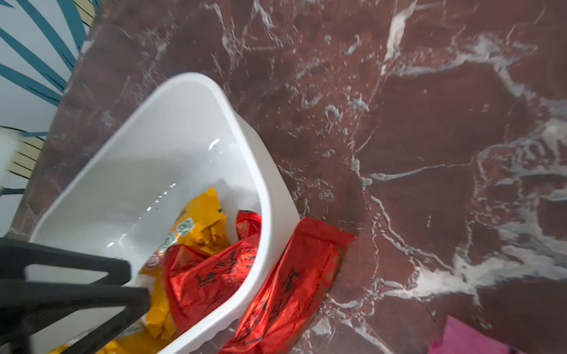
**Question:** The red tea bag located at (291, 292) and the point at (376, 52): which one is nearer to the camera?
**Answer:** The red tea bag located at (291, 292) is closer.

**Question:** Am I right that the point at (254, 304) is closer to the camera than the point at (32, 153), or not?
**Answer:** yes

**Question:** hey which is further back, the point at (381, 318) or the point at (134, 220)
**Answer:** That would be the point at (134, 220).

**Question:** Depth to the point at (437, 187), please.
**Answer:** The camera is 17.6 centimeters from the point at (437, 187).

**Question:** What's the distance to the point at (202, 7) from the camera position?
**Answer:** I'd say 35.1 centimeters.

